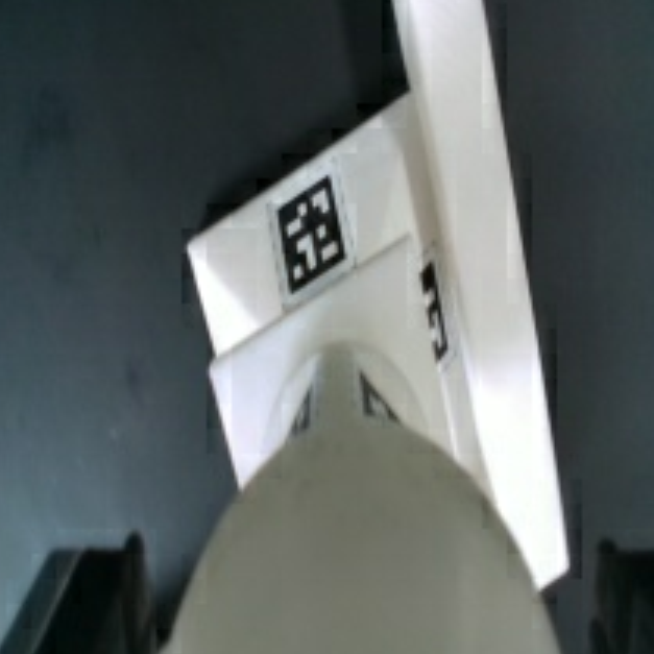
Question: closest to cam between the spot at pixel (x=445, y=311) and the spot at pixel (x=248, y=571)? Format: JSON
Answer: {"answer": "spot at pixel (x=248, y=571)"}

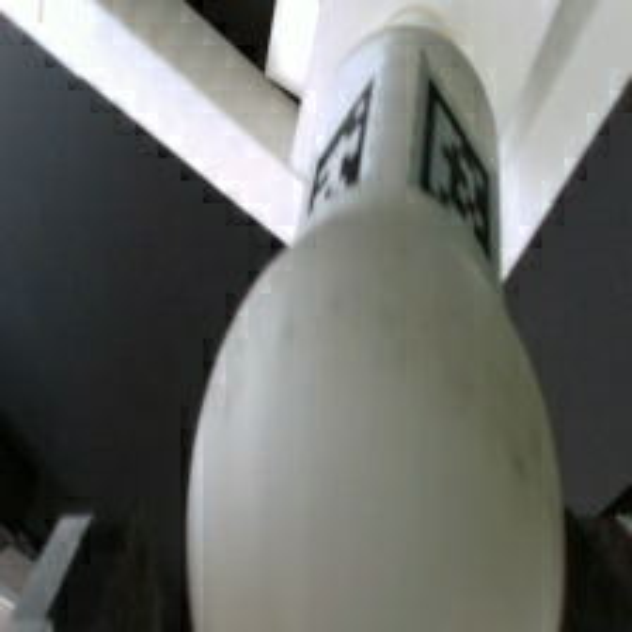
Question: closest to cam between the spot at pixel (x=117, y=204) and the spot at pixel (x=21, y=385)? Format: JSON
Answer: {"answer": "spot at pixel (x=117, y=204)"}

